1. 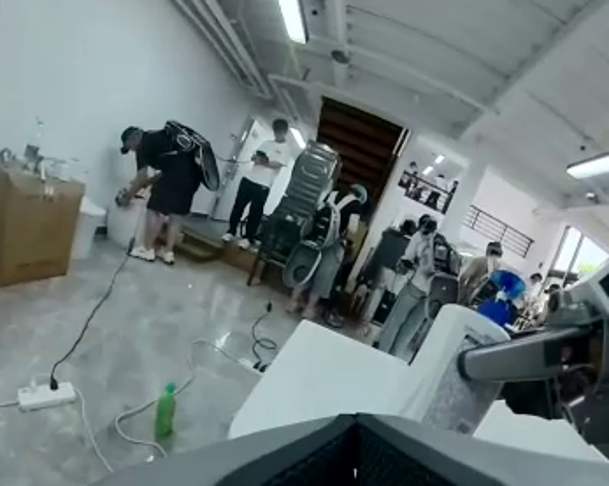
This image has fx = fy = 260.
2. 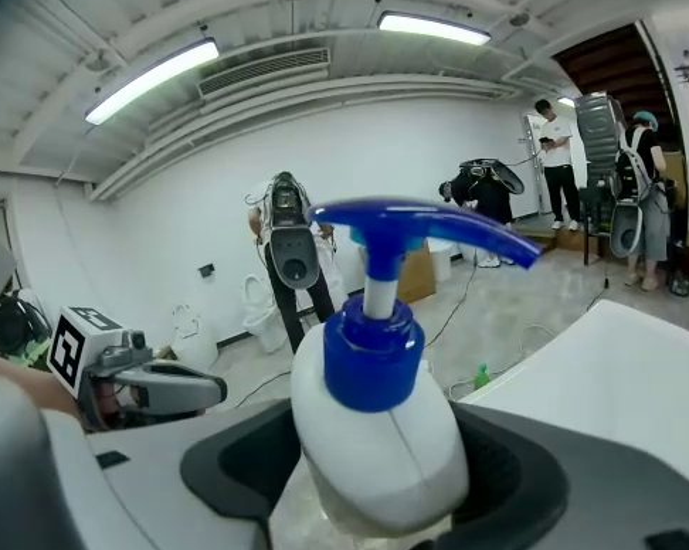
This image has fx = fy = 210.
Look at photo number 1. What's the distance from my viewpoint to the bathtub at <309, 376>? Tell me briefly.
That's 2.2 ft.

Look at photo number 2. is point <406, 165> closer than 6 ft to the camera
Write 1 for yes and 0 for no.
0

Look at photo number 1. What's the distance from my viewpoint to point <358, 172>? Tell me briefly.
Depth: 14.4 ft.

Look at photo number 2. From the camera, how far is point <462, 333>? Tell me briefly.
Somewhere near 4.6 ft.

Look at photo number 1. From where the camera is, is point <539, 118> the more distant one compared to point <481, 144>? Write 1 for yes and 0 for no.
0

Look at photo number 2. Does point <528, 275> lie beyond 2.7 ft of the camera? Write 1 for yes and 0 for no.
1

